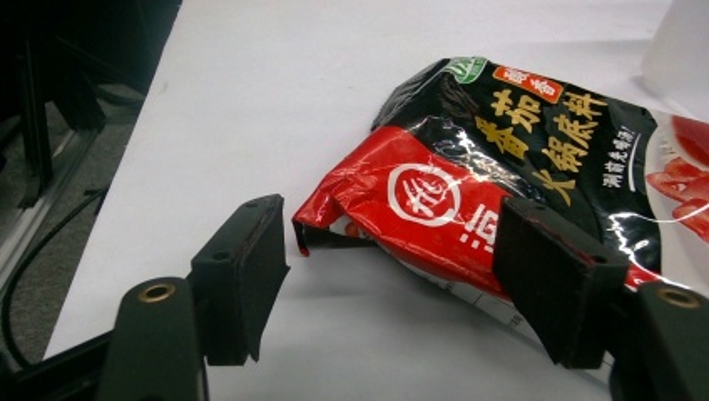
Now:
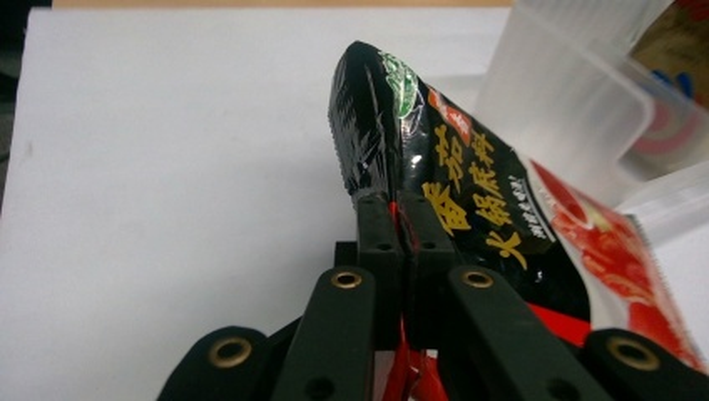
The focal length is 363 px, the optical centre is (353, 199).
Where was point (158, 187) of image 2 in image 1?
[269, 123]
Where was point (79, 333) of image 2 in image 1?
[176, 240]
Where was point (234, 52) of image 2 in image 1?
[356, 19]
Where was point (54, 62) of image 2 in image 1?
[197, 26]
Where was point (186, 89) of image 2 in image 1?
[307, 46]
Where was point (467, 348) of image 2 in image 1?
on the gripper
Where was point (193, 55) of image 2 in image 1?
[316, 21]
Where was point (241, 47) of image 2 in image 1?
[363, 15]
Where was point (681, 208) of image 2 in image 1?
out of view
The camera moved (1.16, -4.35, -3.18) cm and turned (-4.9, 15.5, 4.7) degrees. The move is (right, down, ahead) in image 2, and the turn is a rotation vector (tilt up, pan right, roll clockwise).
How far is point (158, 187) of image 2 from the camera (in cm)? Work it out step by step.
In image 1: (269, 123)
Lens distortion: small
Corrected for the turn = (269, 123) rotated by (4.9, -15.5, -4.7) degrees = (144, 92)
Shift in y = 92 - 187 = -95 px
Pixels from centre = 92 - 199 = -107 px
Depth = (focal length * move down - pixels from centre * move ahead) / shift = (363 * (-4.35) - (-107) * (-3.18)) / (-95) = (-1579.05 - 340.26) / (-95) = -1919.31 / (-95) = 20.2 cm
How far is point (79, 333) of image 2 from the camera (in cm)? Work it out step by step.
In image 1: (176, 240)
Lens distortion: small
Corrected for the turn = (176, 240) rotated by (4.9, -15.5, -4.7) degrees = (38, 235)
Shift in y = 235 - 333 = -98 px
Pixels from centre = 235 - 199 = 36 px
Depth = (focal length * move down - pixels from centre * move ahead) / shift = (363 * (-4.35) - 36 * (-3.18)) / (-98) = (-1579.05 - (-114.48)) / (-98) = -1464.57 / (-98) = 14.9 cm
